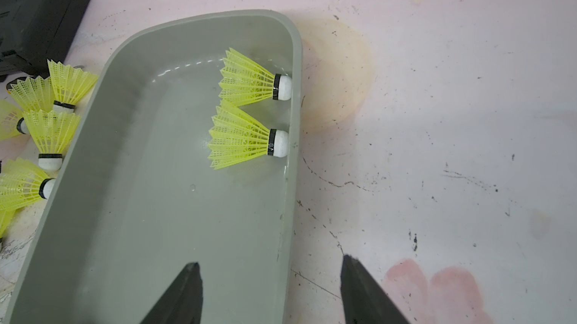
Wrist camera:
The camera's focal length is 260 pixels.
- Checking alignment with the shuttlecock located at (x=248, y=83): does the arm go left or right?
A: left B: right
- A
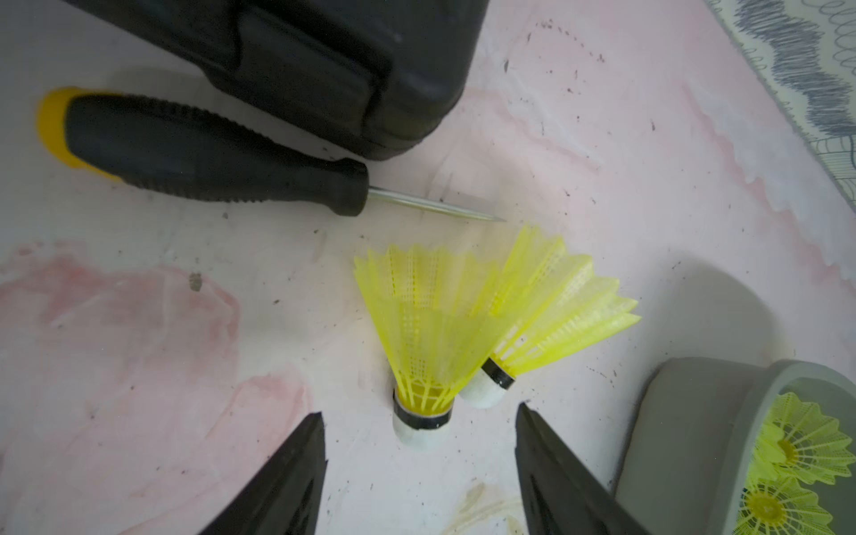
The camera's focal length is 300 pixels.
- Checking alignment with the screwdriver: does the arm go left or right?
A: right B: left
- B
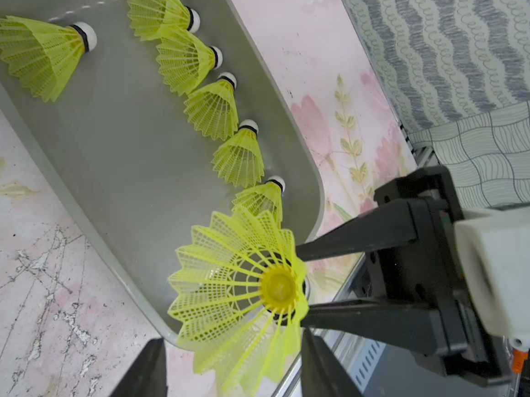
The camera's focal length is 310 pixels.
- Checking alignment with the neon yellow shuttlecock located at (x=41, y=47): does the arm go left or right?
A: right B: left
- B
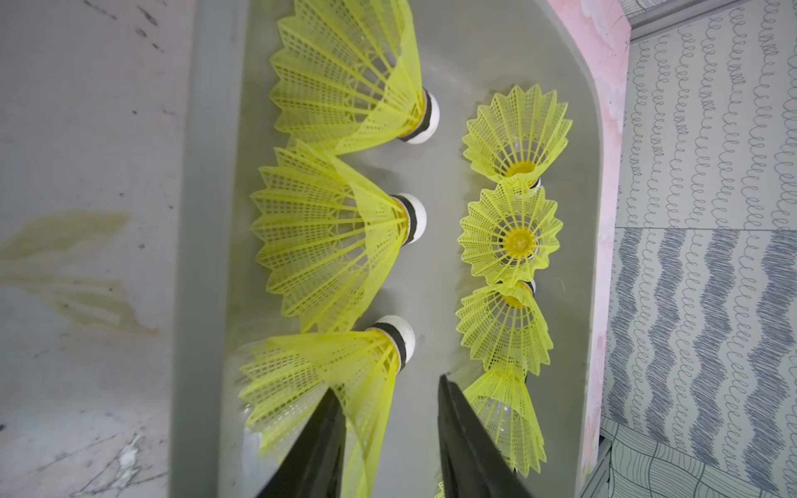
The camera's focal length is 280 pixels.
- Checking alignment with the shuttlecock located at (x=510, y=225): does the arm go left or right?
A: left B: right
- B
